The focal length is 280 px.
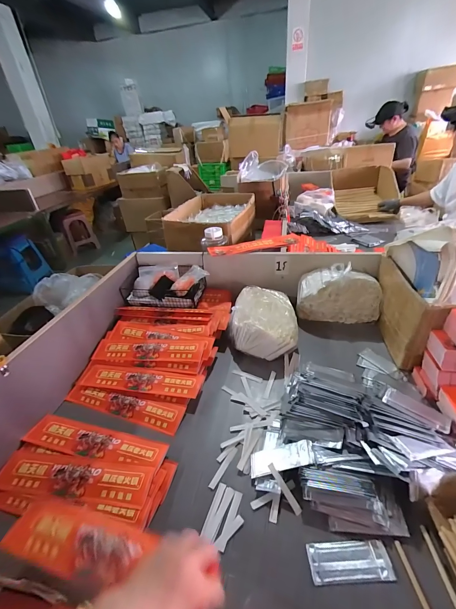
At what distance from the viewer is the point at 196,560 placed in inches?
12.38

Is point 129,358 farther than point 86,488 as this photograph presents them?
Yes

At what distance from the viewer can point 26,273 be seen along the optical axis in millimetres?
2310

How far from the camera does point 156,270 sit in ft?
3.334

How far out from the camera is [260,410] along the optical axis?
663mm

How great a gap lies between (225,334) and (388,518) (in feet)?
1.830

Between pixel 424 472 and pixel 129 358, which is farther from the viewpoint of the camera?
pixel 129 358

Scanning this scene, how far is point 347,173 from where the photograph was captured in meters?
1.915

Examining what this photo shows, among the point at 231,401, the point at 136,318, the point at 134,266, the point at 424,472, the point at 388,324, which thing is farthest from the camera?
the point at 134,266

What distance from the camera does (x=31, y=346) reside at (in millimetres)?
656

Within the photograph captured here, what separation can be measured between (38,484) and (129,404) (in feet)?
0.746

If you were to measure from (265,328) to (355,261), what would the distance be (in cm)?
42.8

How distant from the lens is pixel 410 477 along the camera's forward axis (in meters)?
0.471

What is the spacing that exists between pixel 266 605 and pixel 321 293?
71.3 cm

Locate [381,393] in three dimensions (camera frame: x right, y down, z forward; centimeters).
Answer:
(35.8, 20.6, 64.2)

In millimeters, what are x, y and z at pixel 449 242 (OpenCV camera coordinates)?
(475, -133, 591)

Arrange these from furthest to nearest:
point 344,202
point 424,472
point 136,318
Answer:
1. point 344,202
2. point 136,318
3. point 424,472

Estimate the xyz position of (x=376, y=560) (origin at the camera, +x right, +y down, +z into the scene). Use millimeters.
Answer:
(231, 397, 429)

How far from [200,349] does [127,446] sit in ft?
0.953

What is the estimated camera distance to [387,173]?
1842 millimetres

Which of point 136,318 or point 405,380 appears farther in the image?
point 136,318

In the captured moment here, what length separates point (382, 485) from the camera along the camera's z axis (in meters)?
0.488

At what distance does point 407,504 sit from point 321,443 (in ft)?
0.526
